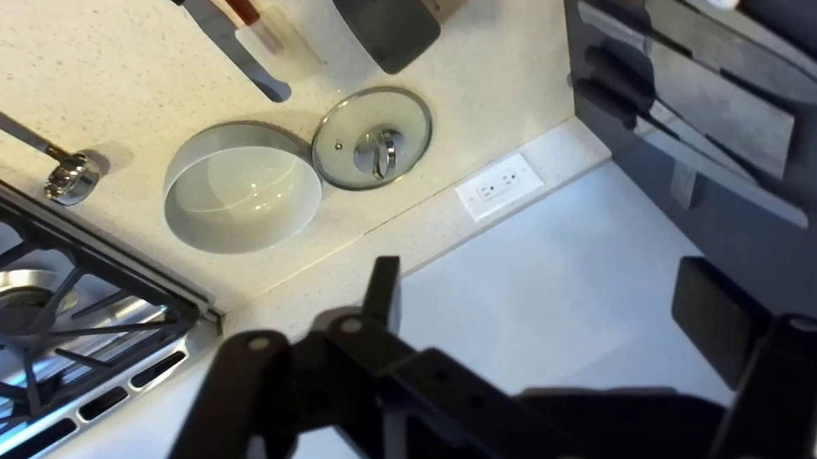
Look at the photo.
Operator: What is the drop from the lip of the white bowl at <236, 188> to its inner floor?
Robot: 43 mm.
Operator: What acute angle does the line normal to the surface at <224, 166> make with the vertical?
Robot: 2°.
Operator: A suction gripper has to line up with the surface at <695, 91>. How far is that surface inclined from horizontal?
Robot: 88°.
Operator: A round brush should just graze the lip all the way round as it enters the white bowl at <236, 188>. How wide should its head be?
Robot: 165 mm.
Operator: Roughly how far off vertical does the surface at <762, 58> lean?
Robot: 2°.
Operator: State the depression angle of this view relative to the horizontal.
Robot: 35°.
